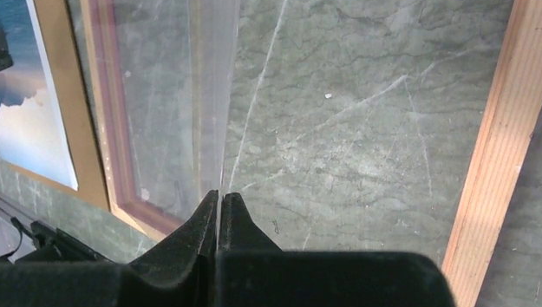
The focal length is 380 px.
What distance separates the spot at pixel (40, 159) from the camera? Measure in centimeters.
51.3 centimeters.
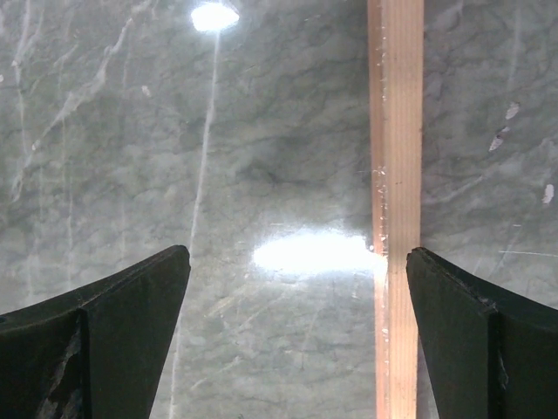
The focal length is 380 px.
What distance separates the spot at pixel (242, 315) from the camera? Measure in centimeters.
21.4 centimeters.
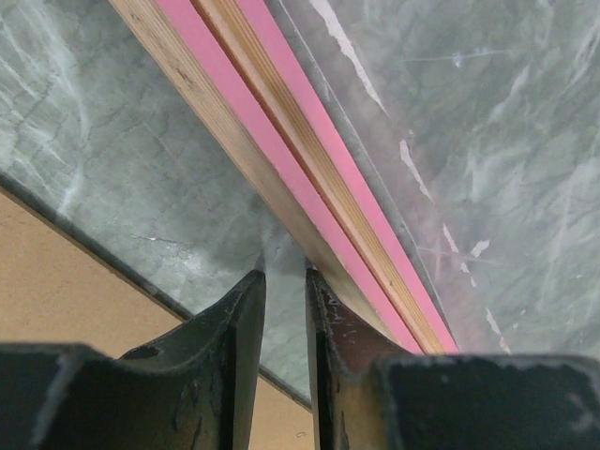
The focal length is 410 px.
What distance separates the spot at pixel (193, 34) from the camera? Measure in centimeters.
9.6 centimeters.
